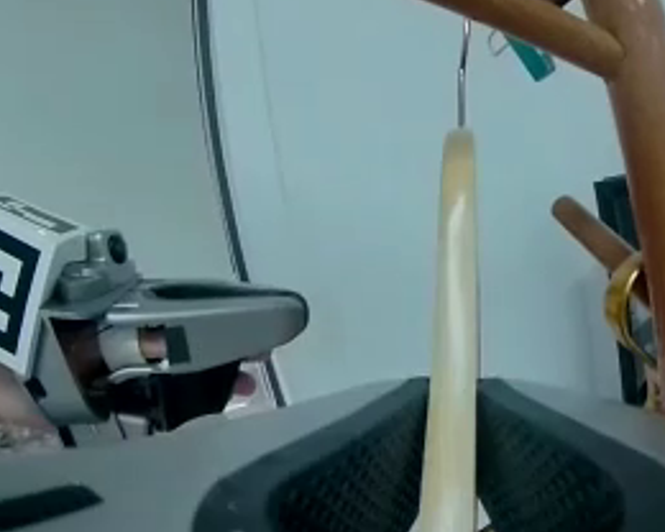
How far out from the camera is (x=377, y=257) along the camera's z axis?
902 mm

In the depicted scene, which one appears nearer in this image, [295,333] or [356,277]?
[295,333]

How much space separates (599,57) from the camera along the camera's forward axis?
0.104 metres

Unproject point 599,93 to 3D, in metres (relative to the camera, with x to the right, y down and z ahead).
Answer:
(0.801, -0.520, 0.905)

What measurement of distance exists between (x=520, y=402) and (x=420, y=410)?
2.7 centimetres

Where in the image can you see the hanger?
(448,397)

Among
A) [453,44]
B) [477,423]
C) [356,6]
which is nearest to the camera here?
[477,423]

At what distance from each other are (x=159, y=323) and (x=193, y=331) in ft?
0.056

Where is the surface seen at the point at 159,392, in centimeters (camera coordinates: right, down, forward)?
(-11.4, 8.3, 25.7)

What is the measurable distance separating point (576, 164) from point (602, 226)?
3.723 feet

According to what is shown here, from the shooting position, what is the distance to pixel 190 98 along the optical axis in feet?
3.216

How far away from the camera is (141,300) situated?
22.0 cm

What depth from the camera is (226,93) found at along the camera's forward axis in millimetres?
777

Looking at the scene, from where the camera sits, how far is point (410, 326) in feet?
3.099

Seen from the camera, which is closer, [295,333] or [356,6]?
[295,333]

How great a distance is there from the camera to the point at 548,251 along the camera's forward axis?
1069 mm

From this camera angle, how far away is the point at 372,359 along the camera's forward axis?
918 millimetres

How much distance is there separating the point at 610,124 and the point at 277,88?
96.9cm
